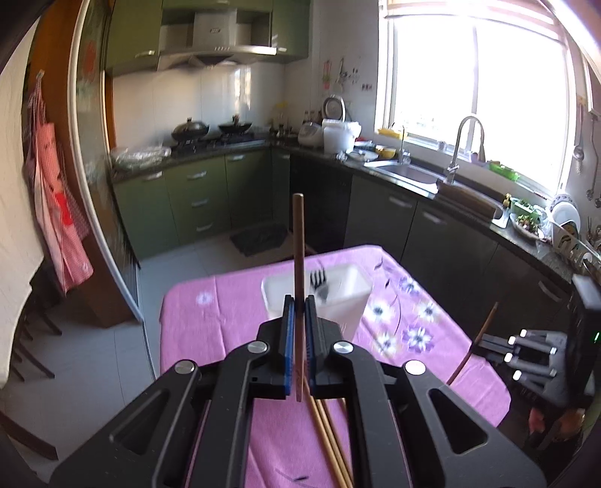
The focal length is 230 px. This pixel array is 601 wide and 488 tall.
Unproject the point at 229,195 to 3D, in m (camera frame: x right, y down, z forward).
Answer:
(-0.550, -0.411, 1.768)

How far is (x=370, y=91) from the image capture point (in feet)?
4.619

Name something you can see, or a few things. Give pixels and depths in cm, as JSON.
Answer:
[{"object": "white utensil holder", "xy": [349, 285], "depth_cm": 32.6}]

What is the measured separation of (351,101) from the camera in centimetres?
157.9

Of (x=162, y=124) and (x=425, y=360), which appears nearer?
(x=425, y=360)

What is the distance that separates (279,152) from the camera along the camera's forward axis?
1682mm

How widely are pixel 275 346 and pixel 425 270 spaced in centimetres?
106.1

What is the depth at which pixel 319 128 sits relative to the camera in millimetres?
1441

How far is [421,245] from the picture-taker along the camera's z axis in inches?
36.90

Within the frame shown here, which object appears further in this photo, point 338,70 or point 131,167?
point 338,70

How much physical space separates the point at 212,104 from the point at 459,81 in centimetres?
202.8

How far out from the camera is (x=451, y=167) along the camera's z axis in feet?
3.289

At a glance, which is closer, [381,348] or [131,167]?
[381,348]

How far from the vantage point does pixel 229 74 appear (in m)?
1.675

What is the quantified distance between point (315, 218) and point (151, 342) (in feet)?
4.377

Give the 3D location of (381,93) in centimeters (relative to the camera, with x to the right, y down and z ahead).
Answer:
(62.9, -115.2, 137.9)

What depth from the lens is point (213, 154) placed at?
152.5cm

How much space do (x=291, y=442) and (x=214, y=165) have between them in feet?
5.606
